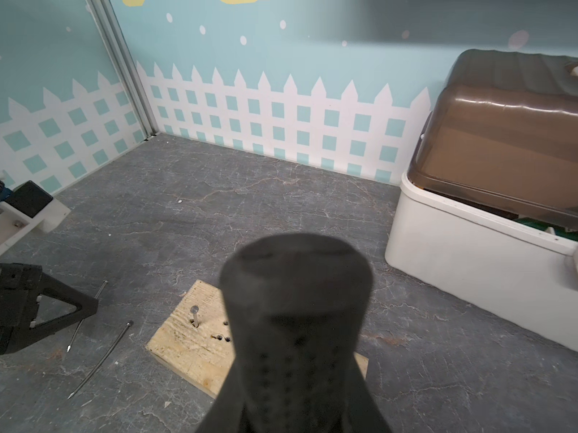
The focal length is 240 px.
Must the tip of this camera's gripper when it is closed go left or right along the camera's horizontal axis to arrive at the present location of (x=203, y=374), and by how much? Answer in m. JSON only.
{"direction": "left", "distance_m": 0.082}

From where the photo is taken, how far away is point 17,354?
276mm

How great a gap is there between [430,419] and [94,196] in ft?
1.988

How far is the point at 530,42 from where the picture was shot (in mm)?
314

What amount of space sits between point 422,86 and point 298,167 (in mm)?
257

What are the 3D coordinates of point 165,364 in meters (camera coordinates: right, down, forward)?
(-0.133, 0.149, 0.264)

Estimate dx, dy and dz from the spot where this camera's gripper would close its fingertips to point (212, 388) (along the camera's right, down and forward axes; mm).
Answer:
(-72, 93, 122)

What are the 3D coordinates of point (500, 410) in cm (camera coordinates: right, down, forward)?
(19.7, 16.9, 23.2)

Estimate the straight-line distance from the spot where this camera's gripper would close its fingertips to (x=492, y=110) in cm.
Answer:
21.7

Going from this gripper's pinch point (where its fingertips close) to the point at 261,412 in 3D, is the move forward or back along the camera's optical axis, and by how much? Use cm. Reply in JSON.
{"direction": "back", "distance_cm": 3.9}

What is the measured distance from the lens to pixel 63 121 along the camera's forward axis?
0.526 m

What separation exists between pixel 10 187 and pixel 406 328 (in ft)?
2.419

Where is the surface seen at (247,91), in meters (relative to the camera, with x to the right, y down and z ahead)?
(-0.091, -0.257, 0.525)

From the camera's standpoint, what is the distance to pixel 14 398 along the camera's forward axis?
0.814 feet

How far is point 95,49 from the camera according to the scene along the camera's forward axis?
21.54 inches

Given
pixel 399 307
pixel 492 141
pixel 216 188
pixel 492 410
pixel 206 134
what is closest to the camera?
pixel 492 141

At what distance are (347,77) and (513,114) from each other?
30.4 cm

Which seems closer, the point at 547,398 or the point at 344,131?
the point at 547,398

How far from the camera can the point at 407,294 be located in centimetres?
31.4

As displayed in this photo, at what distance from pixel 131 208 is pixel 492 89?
52.4cm

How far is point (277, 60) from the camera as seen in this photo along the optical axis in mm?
461

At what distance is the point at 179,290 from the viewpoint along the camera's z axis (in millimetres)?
327

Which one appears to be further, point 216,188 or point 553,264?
point 216,188

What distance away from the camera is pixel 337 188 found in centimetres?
46.9

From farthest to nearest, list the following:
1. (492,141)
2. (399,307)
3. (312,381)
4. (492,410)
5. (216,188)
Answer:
(216,188) → (399,307) → (492,410) → (492,141) → (312,381)

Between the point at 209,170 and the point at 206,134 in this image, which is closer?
the point at 209,170

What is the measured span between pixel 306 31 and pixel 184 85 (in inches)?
13.16
